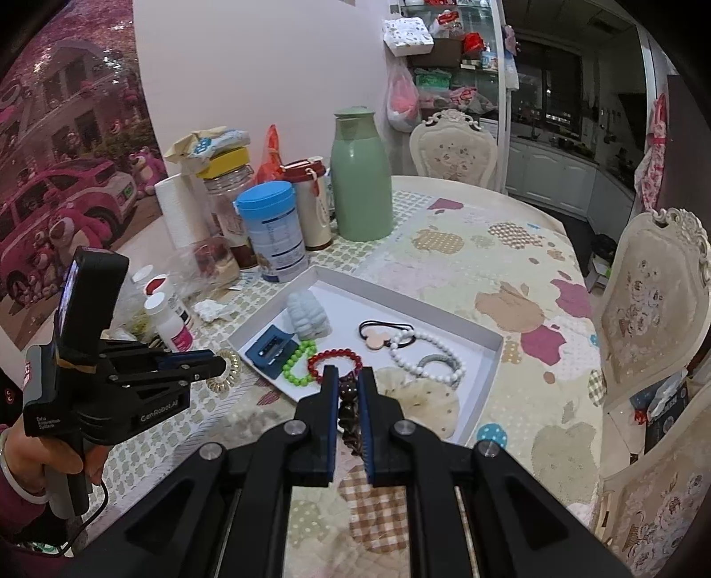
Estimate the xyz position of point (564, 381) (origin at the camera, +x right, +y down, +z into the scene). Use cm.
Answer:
(31.1, 10.9, 27.8)

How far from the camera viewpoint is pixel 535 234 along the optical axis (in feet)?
1.815

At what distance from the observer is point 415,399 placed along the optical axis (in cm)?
27.8

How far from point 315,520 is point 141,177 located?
0.652 metres

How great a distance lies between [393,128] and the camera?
1.298 meters

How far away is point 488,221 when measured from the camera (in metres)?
0.613

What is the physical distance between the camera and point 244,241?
0.534m

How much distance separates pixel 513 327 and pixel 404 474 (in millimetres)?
389

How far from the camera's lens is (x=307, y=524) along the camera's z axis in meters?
0.211

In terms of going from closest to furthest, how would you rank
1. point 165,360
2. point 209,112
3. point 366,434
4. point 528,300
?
point 366,434 < point 165,360 < point 528,300 < point 209,112

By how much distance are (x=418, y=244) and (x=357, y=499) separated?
485 millimetres

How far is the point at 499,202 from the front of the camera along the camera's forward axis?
69.8cm

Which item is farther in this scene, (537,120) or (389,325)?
(537,120)

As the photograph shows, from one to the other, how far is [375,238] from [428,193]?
0.340 m

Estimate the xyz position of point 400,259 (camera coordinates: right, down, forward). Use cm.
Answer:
(11.2, -8.6, 52.0)

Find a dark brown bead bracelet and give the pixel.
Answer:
[349,414]

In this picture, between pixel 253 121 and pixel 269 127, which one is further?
pixel 269 127

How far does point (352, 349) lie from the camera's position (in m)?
0.375
